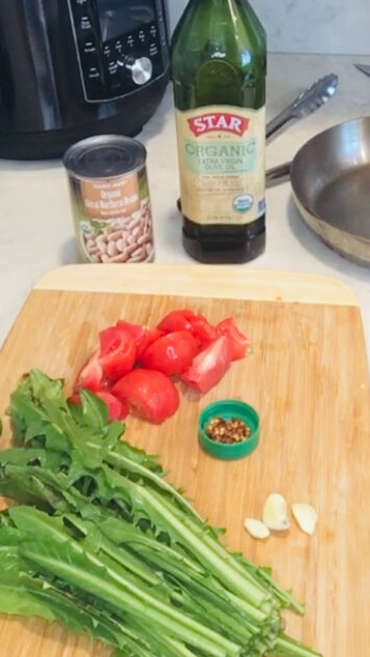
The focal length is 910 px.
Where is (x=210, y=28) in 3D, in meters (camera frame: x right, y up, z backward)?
(0.02, 0.25, -0.76)

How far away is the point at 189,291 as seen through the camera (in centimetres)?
85

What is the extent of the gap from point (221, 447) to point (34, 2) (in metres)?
0.49

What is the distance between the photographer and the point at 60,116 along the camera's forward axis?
0.97 meters

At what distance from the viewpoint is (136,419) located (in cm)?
74

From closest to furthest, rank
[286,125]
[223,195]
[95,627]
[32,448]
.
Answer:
1. [95,627]
2. [32,448]
3. [223,195]
4. [286,125]

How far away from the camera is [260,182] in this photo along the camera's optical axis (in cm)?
83

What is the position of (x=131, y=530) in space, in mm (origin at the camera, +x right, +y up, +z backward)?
(-36, -134, -617)

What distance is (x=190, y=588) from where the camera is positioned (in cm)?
60

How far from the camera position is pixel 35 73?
94 centimetres

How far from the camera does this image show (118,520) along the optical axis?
2.05 ft

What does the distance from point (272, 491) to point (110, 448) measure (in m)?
0.12

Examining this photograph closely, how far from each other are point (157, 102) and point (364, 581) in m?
0.64

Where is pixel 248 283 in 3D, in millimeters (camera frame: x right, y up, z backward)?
(59, 42, -847)

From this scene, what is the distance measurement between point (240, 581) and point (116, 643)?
3.4 inches

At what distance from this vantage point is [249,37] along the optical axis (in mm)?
764

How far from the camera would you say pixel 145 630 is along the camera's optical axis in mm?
574

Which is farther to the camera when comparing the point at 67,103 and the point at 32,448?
the point at 67,103

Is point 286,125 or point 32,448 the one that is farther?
point 286,125

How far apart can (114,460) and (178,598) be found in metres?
0.11

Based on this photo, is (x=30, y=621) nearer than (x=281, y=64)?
Yes

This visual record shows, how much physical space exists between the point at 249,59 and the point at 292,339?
0.24m

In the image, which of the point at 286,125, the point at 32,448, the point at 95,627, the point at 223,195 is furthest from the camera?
the point at 286,125
